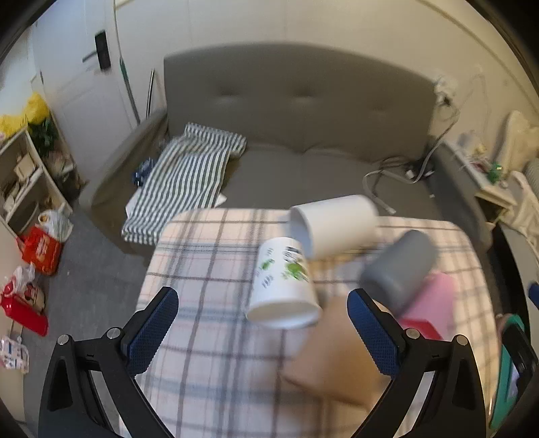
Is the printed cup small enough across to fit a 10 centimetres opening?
yes
